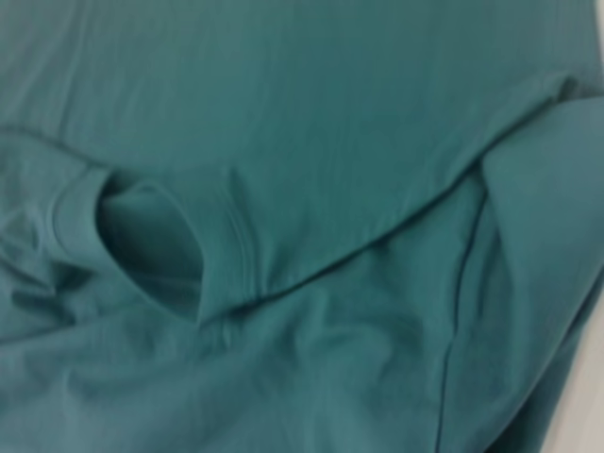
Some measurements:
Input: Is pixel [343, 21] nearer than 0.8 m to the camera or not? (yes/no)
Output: Yes
